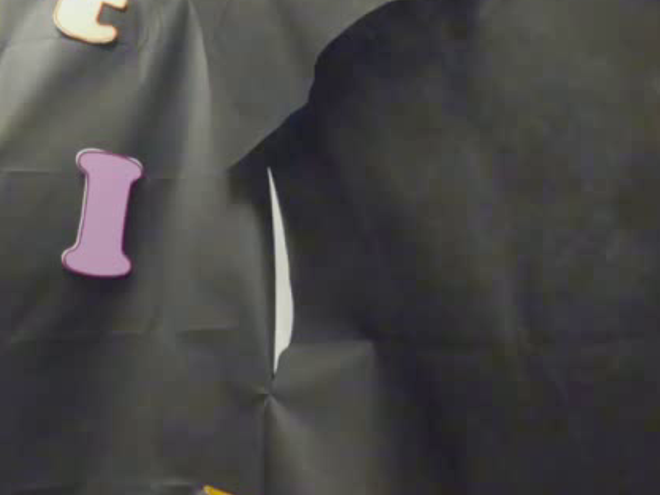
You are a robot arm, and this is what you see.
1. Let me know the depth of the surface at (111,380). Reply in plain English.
The camera is 104.1 cm from the surface at (111,380).
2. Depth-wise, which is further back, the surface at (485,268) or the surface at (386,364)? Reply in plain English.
The surface at (386,364) is farther.
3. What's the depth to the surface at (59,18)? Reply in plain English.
Roughly 106.4 cm from the viewpoint.
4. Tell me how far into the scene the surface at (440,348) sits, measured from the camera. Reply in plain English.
Approximately 75.1 cm.
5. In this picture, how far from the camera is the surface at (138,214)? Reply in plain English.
Its depth is about 111.7 cm.
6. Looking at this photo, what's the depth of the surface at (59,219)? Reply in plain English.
100.5 cm or so.
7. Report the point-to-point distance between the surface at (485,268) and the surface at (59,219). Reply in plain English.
Estimated: 87.6 cm.
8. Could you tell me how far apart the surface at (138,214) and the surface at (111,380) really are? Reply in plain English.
Somewhere around 44.9 cm.
